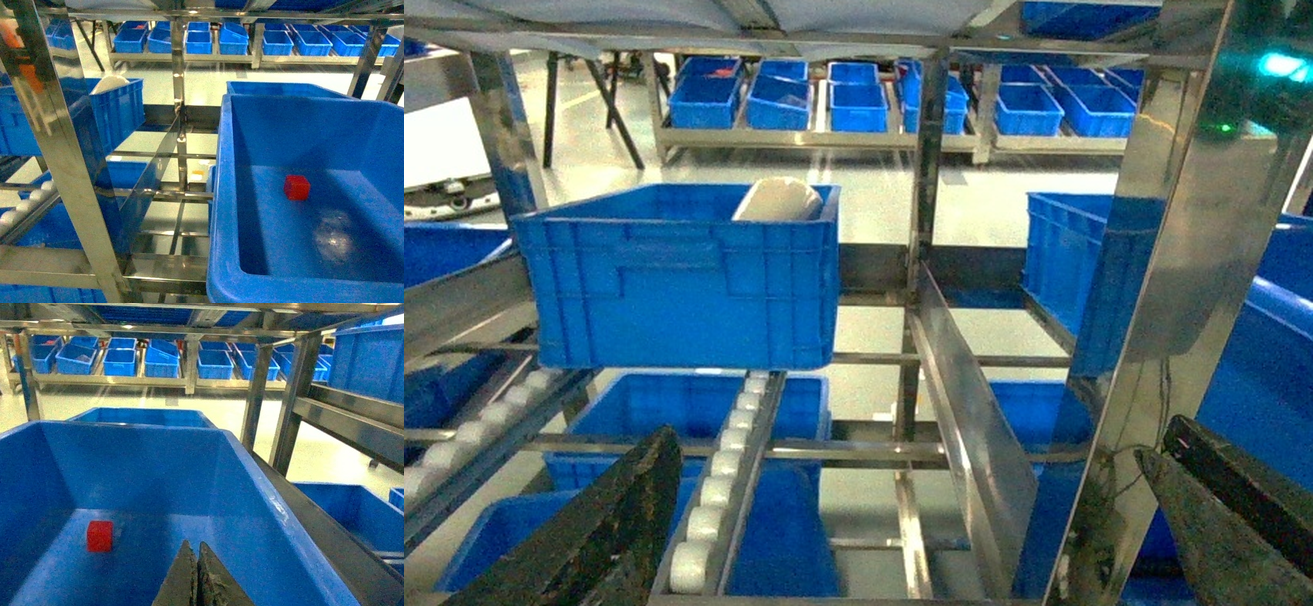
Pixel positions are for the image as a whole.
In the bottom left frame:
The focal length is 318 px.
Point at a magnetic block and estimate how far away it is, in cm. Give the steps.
Location: (99, 534)
Endpoints: (98, 552), (100, 521)
Apparent size = sqrt((100 - 98)^2 + (552 - 521)^2) = 31 px
True size: about 4.8 cm
Depth = focal length * true size / apparent size = 318 * 4.8 / 31 = 49.2 cm
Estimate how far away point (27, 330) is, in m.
0.849
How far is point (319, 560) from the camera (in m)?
0.196
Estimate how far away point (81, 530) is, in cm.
53.7
